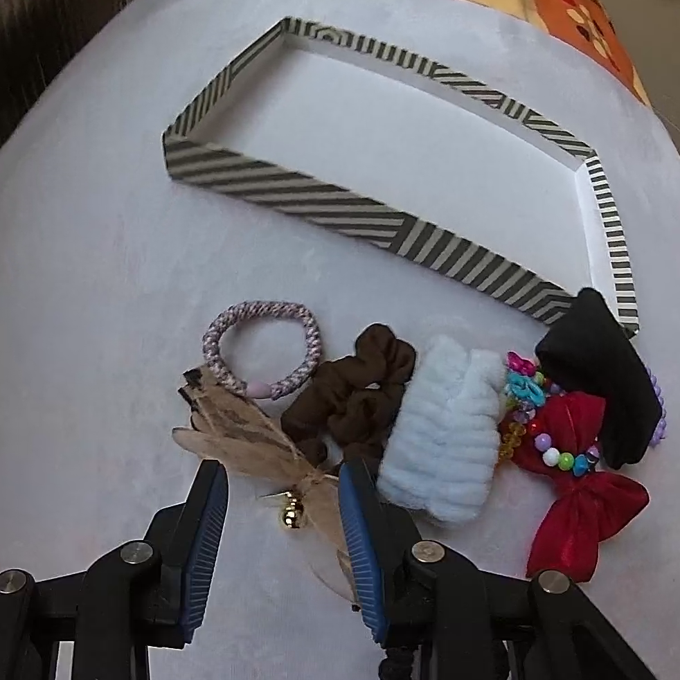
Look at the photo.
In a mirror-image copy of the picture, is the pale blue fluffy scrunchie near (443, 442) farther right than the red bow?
yes
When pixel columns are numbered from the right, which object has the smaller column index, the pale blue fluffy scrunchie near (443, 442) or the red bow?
the red bow
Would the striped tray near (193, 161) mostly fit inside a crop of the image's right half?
no
